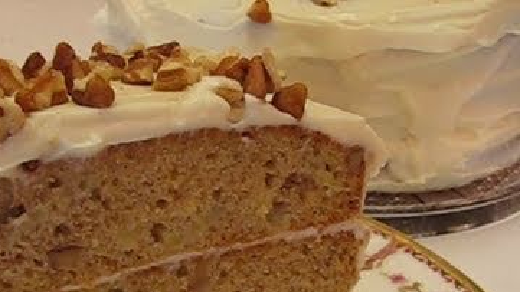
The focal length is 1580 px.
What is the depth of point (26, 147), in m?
0.322
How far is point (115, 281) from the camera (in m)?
0.346
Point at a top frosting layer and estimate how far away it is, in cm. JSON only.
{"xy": [85, 137], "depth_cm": 32.7}
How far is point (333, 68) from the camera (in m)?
0.428
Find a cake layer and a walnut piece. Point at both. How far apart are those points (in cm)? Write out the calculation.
Cake layer: pixel (111, 217), depth ≈ 33.8 cm
Walnut piece: pixel (43, 92), depth ≈ 33.1 cm
Difference across the image ≈ 2.9 cm
Depth difference = 33.8 - 33.1 = 0.7 cm
Straight-line distance = sqrt(difference across the image^2 + depth difference^2) = sqrt(2.9^2 + 0.7^2) = 3.0 cm
